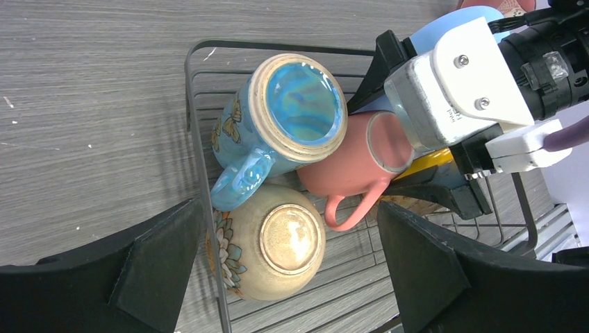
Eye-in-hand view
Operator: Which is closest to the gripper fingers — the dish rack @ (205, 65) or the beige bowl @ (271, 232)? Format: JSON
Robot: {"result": "beige bowl"}
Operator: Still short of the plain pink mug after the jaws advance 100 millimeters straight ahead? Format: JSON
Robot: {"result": false}
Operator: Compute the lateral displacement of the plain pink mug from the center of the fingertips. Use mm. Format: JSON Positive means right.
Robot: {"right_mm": 68}
